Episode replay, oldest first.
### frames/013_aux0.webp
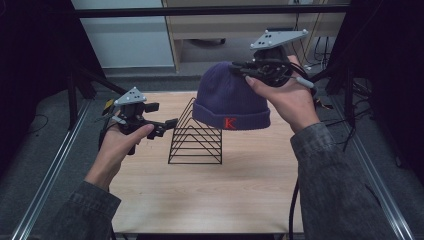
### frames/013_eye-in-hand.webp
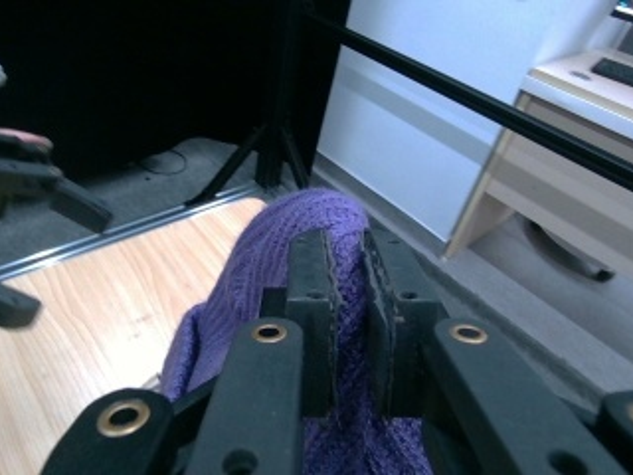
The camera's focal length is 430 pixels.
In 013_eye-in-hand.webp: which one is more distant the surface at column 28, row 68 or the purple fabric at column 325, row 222 The surface at column 28, row 68 is further away.
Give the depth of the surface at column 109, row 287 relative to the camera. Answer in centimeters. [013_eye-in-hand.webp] Roughly 56cm.
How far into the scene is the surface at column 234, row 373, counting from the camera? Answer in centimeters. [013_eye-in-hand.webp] Roughly 6cm from the viewpoint.
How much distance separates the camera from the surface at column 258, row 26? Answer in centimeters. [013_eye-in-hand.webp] 176cm.
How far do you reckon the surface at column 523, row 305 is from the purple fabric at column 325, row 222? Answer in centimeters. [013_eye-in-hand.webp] That's roughly 158cm.
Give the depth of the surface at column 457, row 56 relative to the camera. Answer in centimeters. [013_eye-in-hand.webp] About 131cm.
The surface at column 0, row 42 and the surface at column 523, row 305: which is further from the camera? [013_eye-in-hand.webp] It would be the surface at column 523, row 305.
